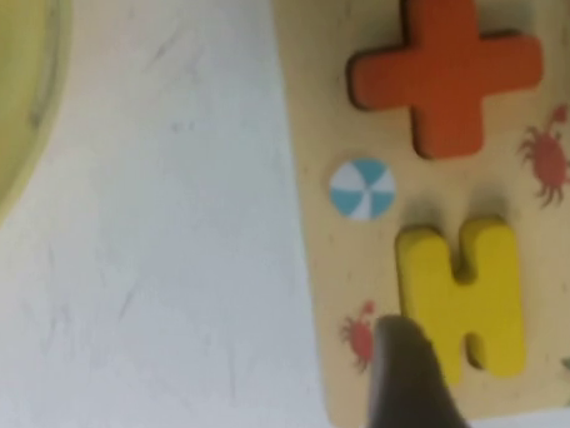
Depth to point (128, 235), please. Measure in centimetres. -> 15.7 centimetres
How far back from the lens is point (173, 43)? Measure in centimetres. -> 15.0 centimetres
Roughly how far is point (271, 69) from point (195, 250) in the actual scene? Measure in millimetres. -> 41 millimetres
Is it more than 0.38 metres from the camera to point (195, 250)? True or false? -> False
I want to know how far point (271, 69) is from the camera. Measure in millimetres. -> 153 millimetres
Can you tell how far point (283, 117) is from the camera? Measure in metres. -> 0.155 metres
